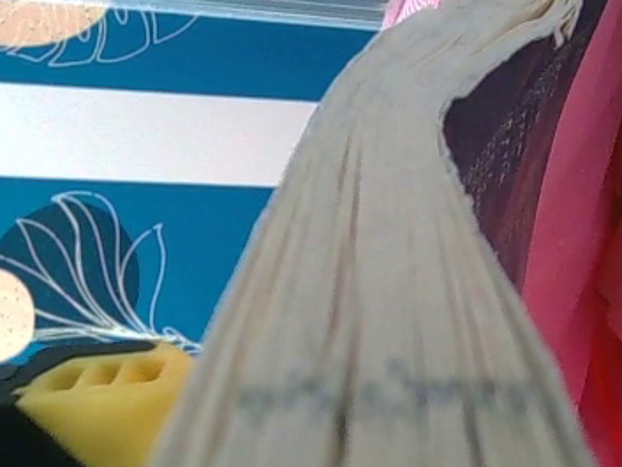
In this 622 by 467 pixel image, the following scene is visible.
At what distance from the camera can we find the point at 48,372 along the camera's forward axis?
205mm

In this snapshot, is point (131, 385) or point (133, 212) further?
point (133, 212)

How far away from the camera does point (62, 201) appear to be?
0.81 meters

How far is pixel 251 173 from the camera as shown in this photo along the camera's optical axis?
0.83m

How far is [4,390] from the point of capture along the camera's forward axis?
20.2cm

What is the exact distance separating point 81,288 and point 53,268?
3.6cm

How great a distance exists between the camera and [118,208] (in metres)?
0.81

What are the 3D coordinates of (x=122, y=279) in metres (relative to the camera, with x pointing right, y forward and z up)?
(-0.205, 0.793, -0.052)

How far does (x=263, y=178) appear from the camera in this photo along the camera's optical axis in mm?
830

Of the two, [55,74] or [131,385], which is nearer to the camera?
[131,385]

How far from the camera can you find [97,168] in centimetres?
81.8

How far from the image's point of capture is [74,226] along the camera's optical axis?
80.1 centimetres

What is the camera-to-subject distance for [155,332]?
0.78 metres

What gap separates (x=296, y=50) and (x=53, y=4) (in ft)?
0.91

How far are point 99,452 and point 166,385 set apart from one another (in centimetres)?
3.0

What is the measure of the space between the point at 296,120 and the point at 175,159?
5.84 inches

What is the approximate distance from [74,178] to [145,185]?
7.5cm

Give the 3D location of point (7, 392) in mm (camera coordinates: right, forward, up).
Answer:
(-84, 200, -44)

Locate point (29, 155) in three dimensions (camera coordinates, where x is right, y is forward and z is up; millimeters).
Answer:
(-308, 814, 84)

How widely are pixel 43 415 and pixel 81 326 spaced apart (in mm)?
610
